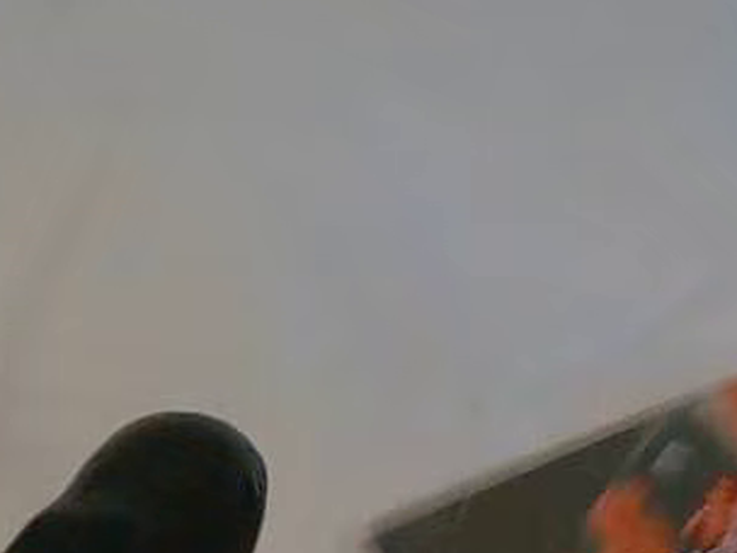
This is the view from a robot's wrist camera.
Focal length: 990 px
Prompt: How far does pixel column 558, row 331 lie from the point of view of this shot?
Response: Roughly 0.276 metres

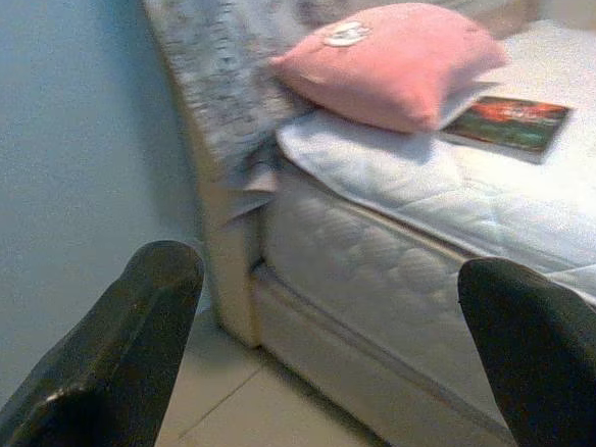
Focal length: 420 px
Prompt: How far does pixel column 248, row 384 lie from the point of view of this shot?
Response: Roughly 0.945 metres

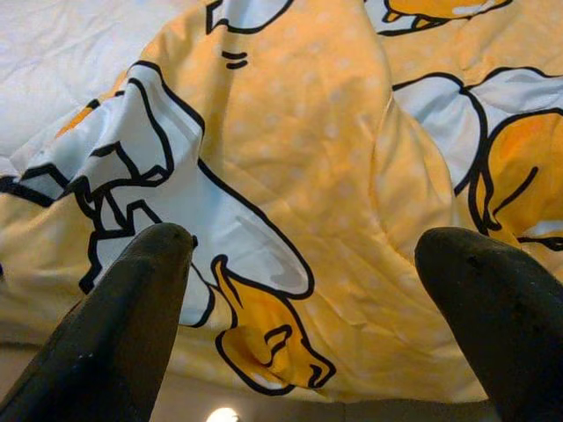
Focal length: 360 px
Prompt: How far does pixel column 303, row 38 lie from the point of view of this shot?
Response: Roughly 0.272 metres

